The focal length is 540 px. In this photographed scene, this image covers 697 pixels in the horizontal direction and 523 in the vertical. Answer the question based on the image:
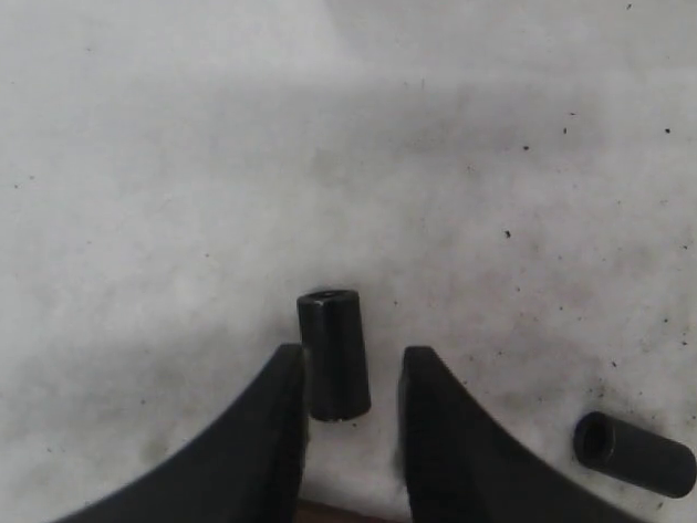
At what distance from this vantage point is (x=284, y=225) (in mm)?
161

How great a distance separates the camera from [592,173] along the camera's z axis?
18.0cm

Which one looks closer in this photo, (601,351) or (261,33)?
(261,33)

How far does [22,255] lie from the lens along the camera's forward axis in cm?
14.8

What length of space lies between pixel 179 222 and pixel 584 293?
0.130 meters

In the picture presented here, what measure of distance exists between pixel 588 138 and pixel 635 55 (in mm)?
33

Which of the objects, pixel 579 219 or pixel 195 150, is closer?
pixel 195 150

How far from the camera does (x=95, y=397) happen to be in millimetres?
153

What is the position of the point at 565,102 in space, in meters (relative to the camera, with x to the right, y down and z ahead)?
(0.071, -0.052, 0.177)

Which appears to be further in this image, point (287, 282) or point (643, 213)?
point (643, 213)

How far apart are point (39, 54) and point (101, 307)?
2.77 inches

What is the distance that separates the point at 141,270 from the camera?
15.4 centimetres

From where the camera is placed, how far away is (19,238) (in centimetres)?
14.8

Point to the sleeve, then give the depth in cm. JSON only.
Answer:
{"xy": [334, 352], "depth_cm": 15.0}

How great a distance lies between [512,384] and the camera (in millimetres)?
177

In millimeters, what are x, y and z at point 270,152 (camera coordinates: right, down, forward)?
(-23, -32, 159)

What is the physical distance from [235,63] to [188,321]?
75 mm

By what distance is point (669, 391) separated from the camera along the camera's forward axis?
0.620 feet
